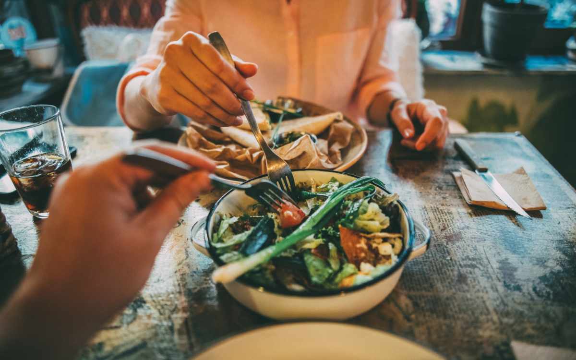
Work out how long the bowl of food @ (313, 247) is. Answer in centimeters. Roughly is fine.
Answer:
21 cm or so.
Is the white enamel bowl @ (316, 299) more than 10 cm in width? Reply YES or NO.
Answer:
YES
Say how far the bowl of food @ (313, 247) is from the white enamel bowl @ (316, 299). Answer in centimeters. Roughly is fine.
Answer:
I get 8 cm.
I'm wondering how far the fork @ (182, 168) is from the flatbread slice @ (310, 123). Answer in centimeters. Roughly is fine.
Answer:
It's about 35 cm.
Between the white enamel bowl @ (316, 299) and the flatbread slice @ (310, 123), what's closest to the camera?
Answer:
The white enamel bowl is closest.
